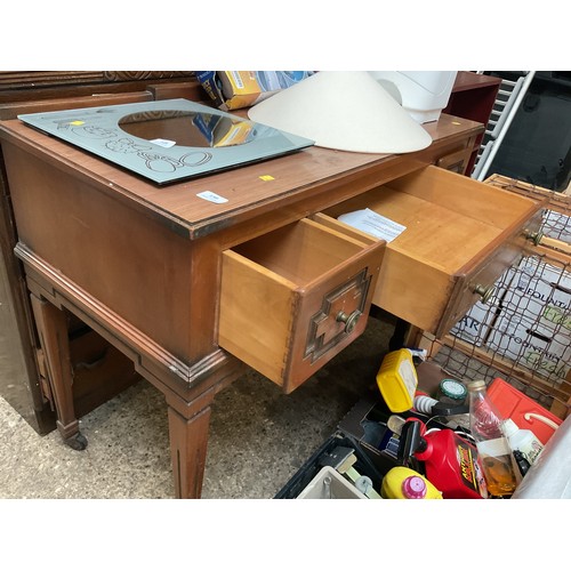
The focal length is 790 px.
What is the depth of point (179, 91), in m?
1.787
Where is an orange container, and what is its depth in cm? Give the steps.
Location: (523, 410)
Endpoints: (489, 386), (553, 432)
Size in pixels = √((553 - 489)² + (432 - 386)²) = 79 px
Physical size ≈ 20.6 cm
Depth = focal length × physical size / size in pixels = 790 × 20.6 / 79 = 206.0 cm
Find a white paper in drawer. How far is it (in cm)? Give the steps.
Location: (374, 224)
Endpoints: (339, 216), (401, 232)
Size in pixels = √((401 - 339)² + (232 - 216)²) = 64 px
Physical size ≈ 14.4 cm
Depth = focal length × physical size / size in pixels = 790 × 14.4 / 64 = 177.8 cm
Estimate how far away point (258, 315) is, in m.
1.380
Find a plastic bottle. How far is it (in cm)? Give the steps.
Location: (491, 443)
Endpoints: (473, 381), (507, 496)
Size in pixels = √((507 - 473)² + (496 - 381)²) = 120 px
Physical size ≈ 29.3 cm
Depth = focal length × physical size / size in pixels = 790 × 29.3 / 120 = 192.9 cm
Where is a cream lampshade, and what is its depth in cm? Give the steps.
Location: (344, 114)
Endpoints: (255, 105), (431, 137)
Size in pixels = √((431 - 255)² + (137 - 105)²) = 179 px
Physical size ≈ 38.8 cm
Depth = focal length × physical size / size in pixels = 790 × 38.8 / 179 = 171.2 cm
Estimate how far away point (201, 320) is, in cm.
142.2
